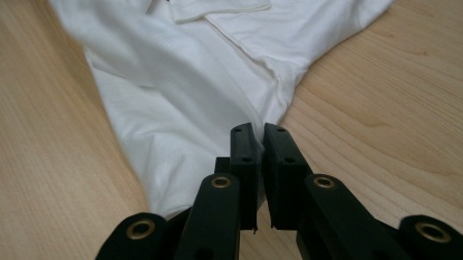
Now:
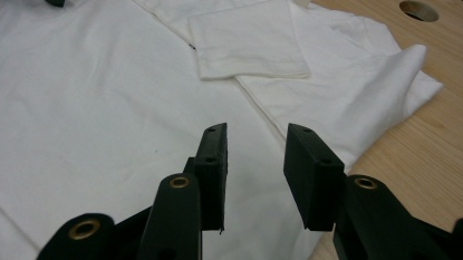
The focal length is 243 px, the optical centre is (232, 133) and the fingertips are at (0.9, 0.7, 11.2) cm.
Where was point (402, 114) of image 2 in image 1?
[353, 25]
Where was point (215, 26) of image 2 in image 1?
out of view
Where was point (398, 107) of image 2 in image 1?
[347, 17]
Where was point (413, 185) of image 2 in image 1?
[361, 82]
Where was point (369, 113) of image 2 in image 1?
[319, 24]
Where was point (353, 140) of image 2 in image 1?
[306, 46]
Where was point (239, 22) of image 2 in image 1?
out of view
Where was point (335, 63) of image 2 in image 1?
out of view
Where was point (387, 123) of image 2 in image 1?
[338, 31]
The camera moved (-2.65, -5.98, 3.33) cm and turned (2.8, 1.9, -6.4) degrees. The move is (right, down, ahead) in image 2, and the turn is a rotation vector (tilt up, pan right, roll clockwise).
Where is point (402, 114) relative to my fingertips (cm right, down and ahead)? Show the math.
Same point in image 1: (353, 25)
Lens distortion: small
Corrected for the turn = (353, 25) rotated by (-2.8, -1.9, 6.4) degrees = (351, 54)
Disparity in y = 54 - 114 = -60 px
Pixels from centre = 54 - 133 = -79 px
Depth = (focal length · move down - pixels from centre · move ahead) / disparity = (243 · (-5.98) - (-79) · 3.33) / (-60) = (-1453.14 - (-263.07)) / (-60) = -1190.07 / (-60) = 19.8 cm
Right of the camera = (x - centre x) · depth / focal length = (402 - 232) · 19.8 / 243 = 13.9 cm
Down from the camera = (y - centre y) · depth / focal length = (114 - 133) · 19.8 / 243 = -1.5 cm
Offset = (right, down, depth) - fingertips = (13.9, -1.5, 19.8) - (0.9, 0.7, 11.2) = (13.0, -2.2, 8.6) cm
If I closed now, would that point be between the fingertips? no
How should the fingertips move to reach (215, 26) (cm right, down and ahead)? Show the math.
Same point in image 1: out of view, so can't triangulate
Estimated depth ≈ 24.6 cm
Right of the camera = (x - centre x) · depth / focal length = (215 - 232) · 24.6 / 243 = -1.7 cm
Down from the camera = (y - centre y) · depth / focal length = (26 - 133) · 24.6 / 243 = -10.8 cm
Offset = (right, down, depth) - fingertips = (-1.7, -10.8, 24.6) - (0.9, 0.7, 11.2) = (-2.6, -11.5, 13.4) cm
If I closed now, would that point be between the fingertips? no
